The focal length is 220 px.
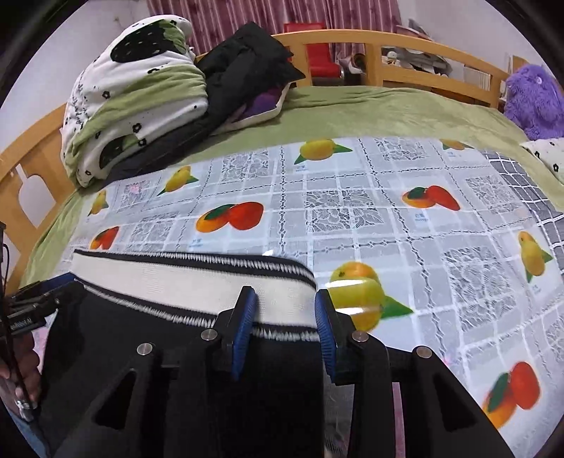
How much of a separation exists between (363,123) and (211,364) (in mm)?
482

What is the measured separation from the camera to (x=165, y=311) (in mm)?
122

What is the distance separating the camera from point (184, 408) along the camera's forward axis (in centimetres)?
4.1

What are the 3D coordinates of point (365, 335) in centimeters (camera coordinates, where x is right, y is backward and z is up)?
(3.1, -7.5, -3.7)

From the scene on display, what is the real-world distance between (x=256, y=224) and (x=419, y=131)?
1.319ft

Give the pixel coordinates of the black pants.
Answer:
[100,340]

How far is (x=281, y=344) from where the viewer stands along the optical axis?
0.102 metres

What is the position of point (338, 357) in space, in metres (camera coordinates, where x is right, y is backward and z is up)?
(0.019, -0.069, -0.043)

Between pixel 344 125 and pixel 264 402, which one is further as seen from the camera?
pixel 344 125

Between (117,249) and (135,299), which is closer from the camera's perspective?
(135,299)

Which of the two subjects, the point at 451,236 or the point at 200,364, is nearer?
the point at 200,364

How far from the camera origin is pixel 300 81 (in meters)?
0.640

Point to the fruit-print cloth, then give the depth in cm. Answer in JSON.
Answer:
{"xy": [387, 211], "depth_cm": 21.5}

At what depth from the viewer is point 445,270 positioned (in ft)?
0.516

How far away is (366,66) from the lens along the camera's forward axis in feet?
1.895

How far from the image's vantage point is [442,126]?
1.233 ft

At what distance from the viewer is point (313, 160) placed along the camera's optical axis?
29.4cm

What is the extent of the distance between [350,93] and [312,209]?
55.6 cm

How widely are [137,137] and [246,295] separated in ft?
1.571
